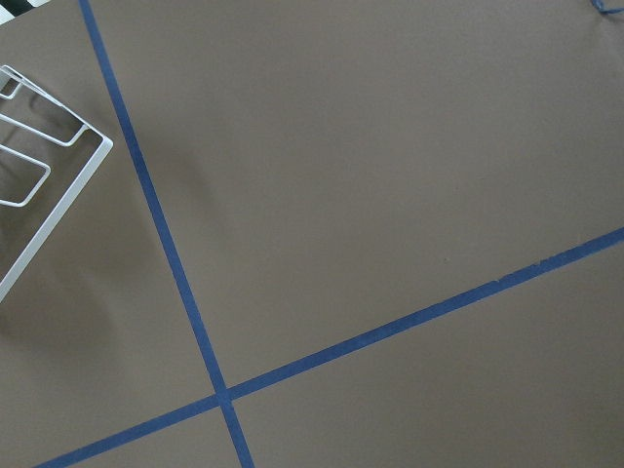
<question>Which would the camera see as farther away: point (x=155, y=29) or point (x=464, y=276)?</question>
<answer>Point (x=155, y=29).</answer>
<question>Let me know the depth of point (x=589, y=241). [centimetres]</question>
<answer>34.3 centimeters from the camera.</answer>
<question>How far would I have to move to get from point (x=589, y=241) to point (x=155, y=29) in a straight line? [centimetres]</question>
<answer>Roughly 40.5 centimeters.</answer>
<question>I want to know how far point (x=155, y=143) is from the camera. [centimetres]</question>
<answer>39.5 centimeters, roughly.</answer>
